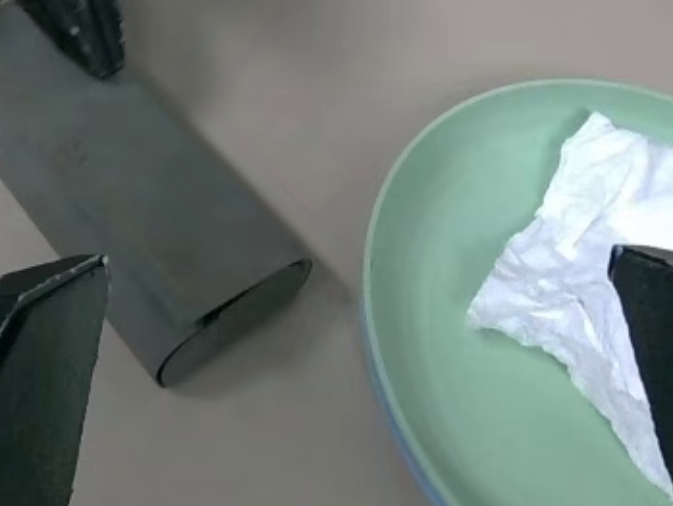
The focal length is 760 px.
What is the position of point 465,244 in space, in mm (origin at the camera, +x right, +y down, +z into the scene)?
(44, -3, 267)

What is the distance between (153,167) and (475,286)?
11.4 centimetres

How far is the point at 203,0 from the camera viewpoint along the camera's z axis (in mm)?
309

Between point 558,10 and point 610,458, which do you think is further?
point 558,10

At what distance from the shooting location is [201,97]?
0.285 meters

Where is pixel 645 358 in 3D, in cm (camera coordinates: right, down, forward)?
(3.8, 1.3, 9.9)

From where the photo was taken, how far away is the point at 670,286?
93 mm

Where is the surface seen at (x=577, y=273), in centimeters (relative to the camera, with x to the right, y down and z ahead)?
(8.0, 0.6, 26.4)

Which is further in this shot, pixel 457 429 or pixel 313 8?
pixel 313 8

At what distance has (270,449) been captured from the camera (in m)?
0.227

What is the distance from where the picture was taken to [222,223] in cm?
23.9

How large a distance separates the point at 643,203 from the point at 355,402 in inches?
5.08

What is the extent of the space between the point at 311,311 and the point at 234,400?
37 mm

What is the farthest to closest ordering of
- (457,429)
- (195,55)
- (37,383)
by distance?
1. (195,55)
2. (457,429)
3. (37,383)

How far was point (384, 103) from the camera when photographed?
29.5 cm

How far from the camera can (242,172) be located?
0.272 meters

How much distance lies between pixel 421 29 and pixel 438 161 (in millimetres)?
80

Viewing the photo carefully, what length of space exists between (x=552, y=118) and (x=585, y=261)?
0.058 metres

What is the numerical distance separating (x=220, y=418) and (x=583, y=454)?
0.368ft

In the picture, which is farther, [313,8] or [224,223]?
[313,8]

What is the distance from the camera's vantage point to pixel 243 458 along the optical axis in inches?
8.84

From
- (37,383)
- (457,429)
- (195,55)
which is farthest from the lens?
(195,55)

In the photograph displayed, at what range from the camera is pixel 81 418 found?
0.092 metres
